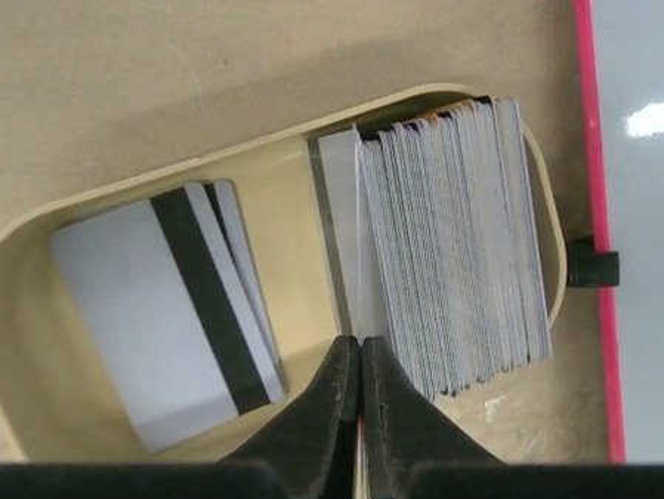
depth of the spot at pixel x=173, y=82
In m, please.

0.235 meters.

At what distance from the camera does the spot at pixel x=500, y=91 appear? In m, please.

0.257 meters.

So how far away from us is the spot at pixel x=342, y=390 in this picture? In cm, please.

10.6 centimeters.

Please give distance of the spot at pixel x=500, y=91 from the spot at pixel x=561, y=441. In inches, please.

6.1 inches.

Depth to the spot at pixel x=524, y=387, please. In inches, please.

10.7 inches.

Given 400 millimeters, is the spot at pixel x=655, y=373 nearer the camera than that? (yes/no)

Yes.

